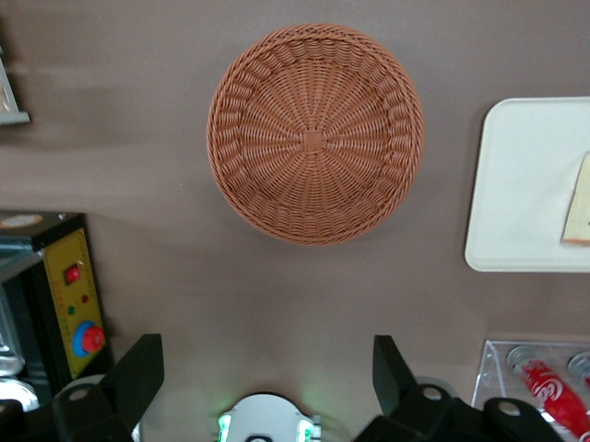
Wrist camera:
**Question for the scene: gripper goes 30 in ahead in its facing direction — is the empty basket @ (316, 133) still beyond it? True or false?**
false

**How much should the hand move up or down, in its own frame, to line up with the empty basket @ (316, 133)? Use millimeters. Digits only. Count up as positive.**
126

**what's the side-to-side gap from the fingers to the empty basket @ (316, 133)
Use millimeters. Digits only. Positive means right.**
42

